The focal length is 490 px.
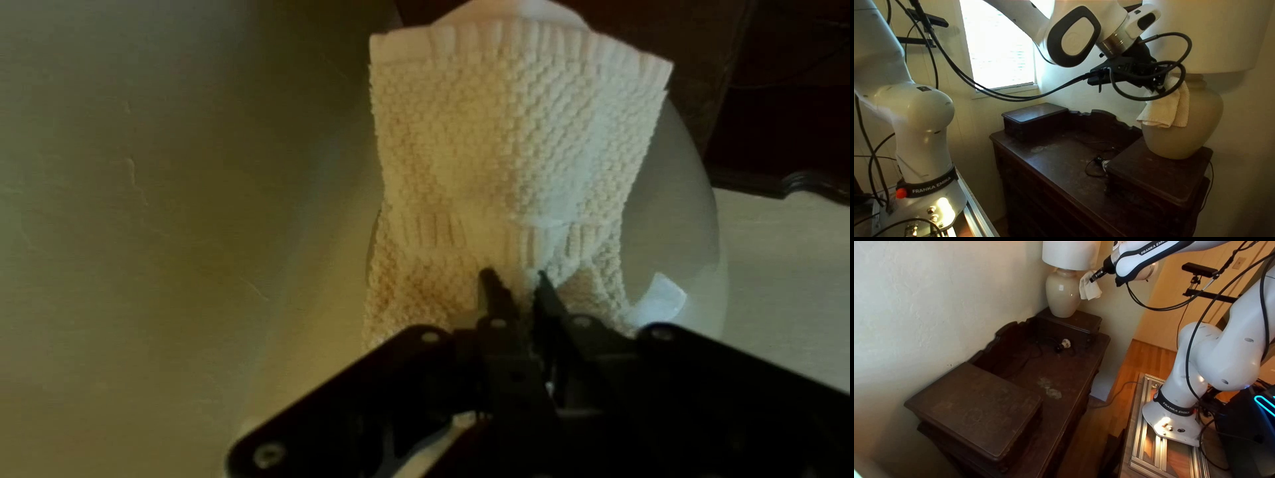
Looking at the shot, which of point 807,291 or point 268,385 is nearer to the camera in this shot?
point 807,291

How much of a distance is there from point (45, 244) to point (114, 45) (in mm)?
146

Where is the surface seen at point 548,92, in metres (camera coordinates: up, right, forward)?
(0.044, 0.035, 0.143)

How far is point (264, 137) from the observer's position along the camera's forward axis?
0.499 metres

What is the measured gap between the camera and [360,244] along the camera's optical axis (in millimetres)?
572

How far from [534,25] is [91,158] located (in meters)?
0.331

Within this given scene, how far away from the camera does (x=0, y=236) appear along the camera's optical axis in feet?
0.966

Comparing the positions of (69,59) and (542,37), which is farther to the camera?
(69,59)

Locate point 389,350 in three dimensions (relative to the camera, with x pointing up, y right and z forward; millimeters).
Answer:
(-25, -9, 113)

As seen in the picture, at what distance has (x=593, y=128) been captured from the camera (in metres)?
0.151

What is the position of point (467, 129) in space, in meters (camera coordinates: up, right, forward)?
(0.034, 0.012, 0.151)

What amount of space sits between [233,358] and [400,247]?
389 mm

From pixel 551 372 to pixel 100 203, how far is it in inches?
13.76

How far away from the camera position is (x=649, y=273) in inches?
10.25

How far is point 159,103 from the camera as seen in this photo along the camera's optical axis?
0.383 meters

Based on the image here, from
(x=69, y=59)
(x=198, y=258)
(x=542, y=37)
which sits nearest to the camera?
(x=542, y=37)

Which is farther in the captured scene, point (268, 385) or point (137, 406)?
point (268, 385)

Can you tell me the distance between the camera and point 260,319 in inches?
20.67

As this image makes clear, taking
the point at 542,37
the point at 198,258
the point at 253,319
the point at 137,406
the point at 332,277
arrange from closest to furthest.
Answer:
1. the point at 542,37
2. the point at 137,406
3. the point at 198,258
4. the point at 253,319
5. the point at 332,277

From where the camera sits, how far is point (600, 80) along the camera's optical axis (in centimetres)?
14.6

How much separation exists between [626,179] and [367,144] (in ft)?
1.624

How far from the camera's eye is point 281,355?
533mm

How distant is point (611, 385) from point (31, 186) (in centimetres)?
36.0
